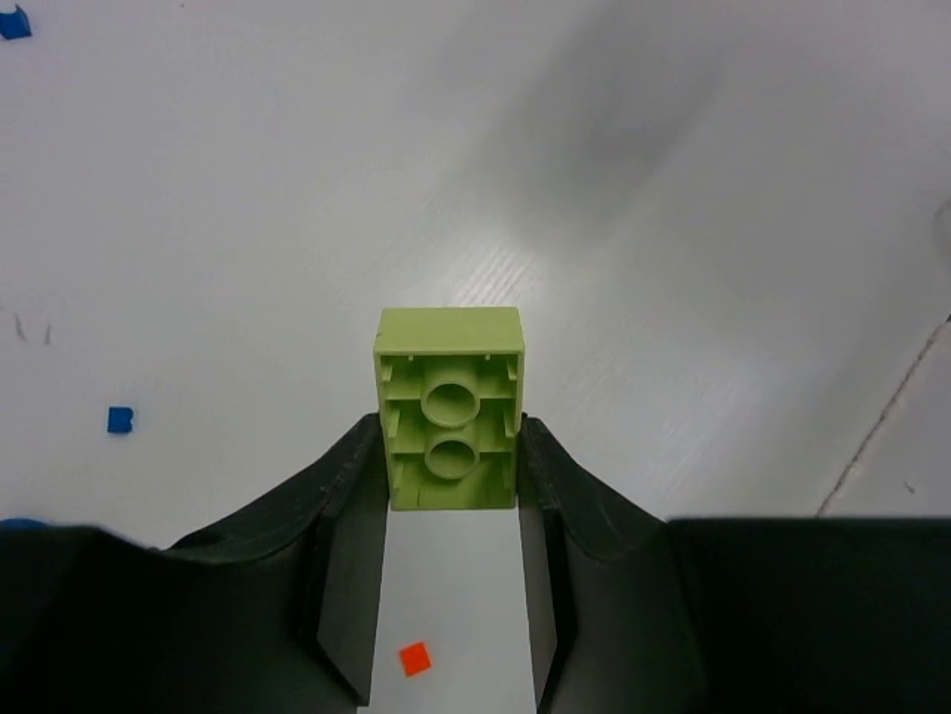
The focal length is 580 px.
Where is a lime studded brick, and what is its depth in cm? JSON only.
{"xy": [450, 363], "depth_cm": 12.8}
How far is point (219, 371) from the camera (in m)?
0.365
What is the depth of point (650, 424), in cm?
39.4
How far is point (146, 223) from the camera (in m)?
0.370
